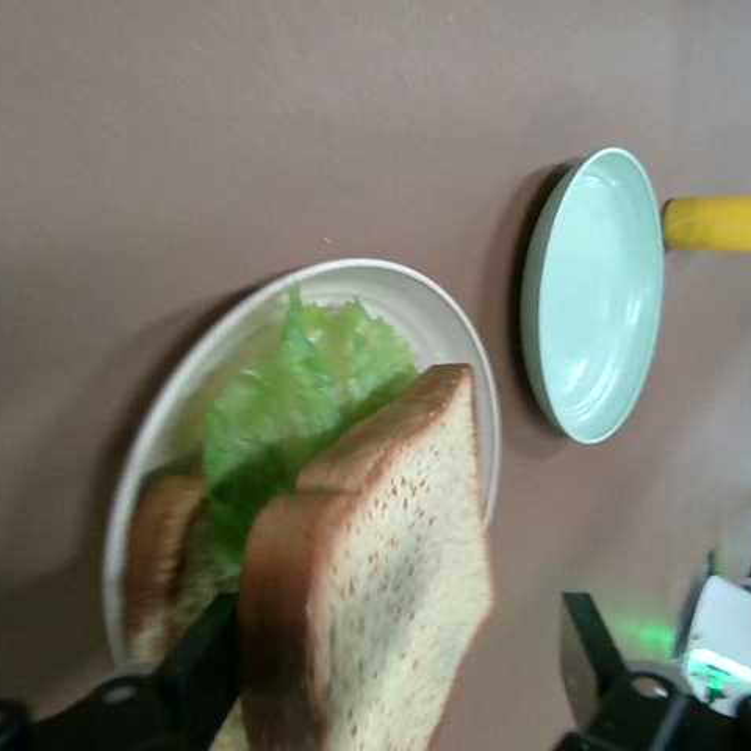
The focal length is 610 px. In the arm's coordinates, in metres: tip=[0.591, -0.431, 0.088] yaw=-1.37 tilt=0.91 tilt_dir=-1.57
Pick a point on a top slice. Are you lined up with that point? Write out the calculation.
Top slice: pixel (385, 587)
Where the gripper would land if lowered vertically: (395, 606)
Error right in the image ≈ -0.004 m
Error up in the image ≈ 0.008 m
Image right, in the arm's axes = (cos(yaw), sin(yaw)) = (cos(-1.37), sin(-1.37)) = (0.199, -0.980)
Image up, in the arm's axes = (-sin(yaw), cos(yaw)) = (0.980, 0.199)
Move = error right × image right + error up × image up = -0.004 × (0.199, -0.980) + 0.008 × (0.980, 0.199) = (0.007, 0.006) m
Target = tip + move = (0.591, -0.431) + (0.007, 0.006) = (0.598, -0.425) m
Length of the move = √(0.007² + 0.006²) = 0.009 m
Lined up (within 0.02 m)? 0.009 < 0.02, so yes
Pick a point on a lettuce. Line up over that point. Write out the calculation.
Lettuce: pixel (296, 393)
Where the gripper would land if lowered vertically: (395, 606)
Error right in the image ≈ 0.009 m, after correcting for the viewing angle (in raw pixels, the point is left of the landing spot)
Error up in the image ≈ 0.052 m
Image right, in the arm's axes = (cos(yaw), sin(yaw)) = (cos(-1.37), sin(-1.37)) = (0.199, -0.980)
Image up, in the arm's axes = (-sin(yaw), cos(yaw)) = (0.980, 0.199)
Move = error right × image right + error up × image up = 0.009 × (0.199, -0.980) + 0.052 × (0.980, 0.199) = (0.053, 0.002) m
Target = tip + move = (0.591, -0.431) + (0.053, 0.002) = (0.644, -0.429) m
Length of the move = √(0.053² + 0.002²) = 0.053 m
Already lined up (within 0.02 m)? 0.053 ≥ 0.02, so no
